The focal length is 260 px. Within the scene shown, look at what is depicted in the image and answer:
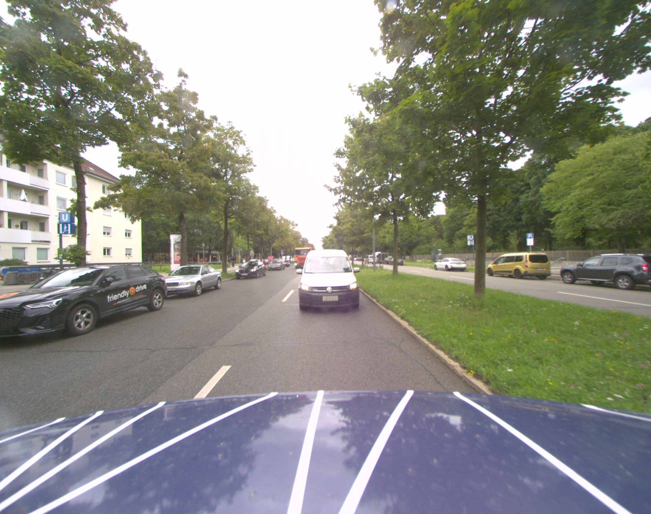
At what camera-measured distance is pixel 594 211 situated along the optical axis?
2531 cm

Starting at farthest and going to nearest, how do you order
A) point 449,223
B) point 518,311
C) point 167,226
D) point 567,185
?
point 449,223, point 167,226, point 567,185, point 518,311

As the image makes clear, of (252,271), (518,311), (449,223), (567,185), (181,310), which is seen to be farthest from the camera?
(449,223)

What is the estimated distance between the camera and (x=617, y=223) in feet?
91.5

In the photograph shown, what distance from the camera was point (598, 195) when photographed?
29.3 m

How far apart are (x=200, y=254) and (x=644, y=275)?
74188 millimetres

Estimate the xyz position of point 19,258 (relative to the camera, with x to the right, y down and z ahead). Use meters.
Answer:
(-30.20, 0.15, 25.58)

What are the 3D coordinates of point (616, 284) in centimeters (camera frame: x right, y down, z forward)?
(1362, 127, 1258)

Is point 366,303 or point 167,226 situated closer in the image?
point 366,303

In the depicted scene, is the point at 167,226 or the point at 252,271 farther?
the point at 167,226

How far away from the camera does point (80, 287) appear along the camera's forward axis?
7.32m

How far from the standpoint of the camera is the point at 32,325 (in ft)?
16.4

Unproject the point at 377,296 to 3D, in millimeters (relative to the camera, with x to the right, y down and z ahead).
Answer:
(1888, 1424, 9599)

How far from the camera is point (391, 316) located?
6719 mm

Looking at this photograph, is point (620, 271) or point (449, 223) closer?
point (620, 271)

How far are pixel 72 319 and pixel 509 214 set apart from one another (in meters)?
61.8

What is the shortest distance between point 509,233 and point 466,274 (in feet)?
115

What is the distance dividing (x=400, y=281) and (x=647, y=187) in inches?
566

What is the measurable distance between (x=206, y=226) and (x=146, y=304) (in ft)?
155

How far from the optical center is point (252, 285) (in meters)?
16.4

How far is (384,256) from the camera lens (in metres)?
61.8

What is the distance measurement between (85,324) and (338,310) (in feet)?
20.0

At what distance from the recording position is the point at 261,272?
2305 centimetres
